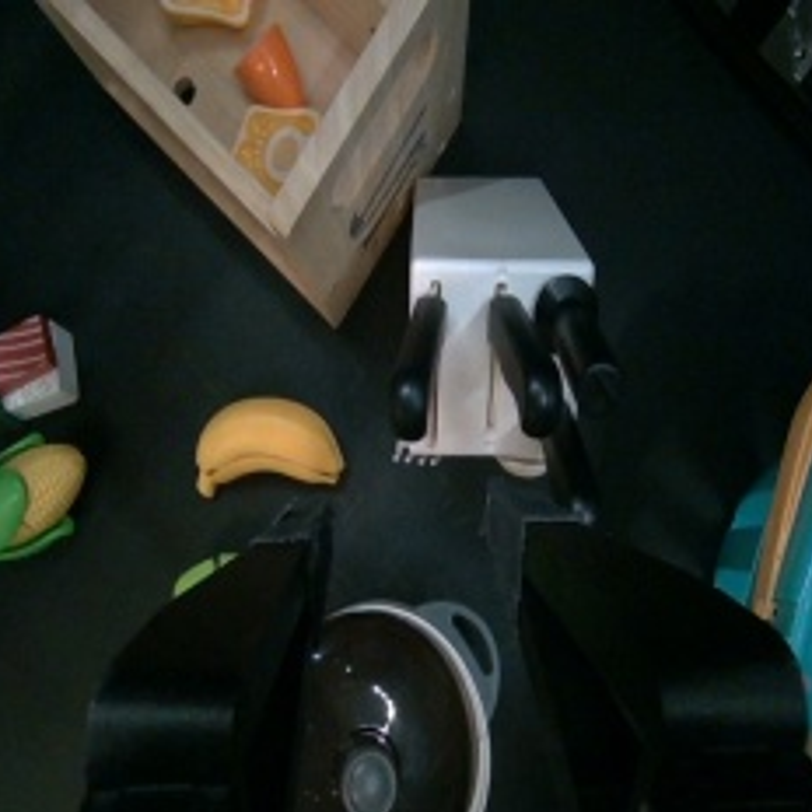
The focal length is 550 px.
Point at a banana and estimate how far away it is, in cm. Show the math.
Location: (267, 446)
Endpoints: (196, 452), (335, 436)
Span in the image = √((335 - 196)² + (452 - 436)²) = 140 px
Real span ≈ 8.3 cm
Distance from the camera = focal length · real span / span in the image = 550 · 8.3 / 140 = 32.6 cm
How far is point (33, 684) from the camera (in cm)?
34.9
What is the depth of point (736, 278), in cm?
32.1
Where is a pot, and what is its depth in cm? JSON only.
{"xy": [390, 754], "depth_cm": 25.2}
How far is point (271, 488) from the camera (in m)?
0.340
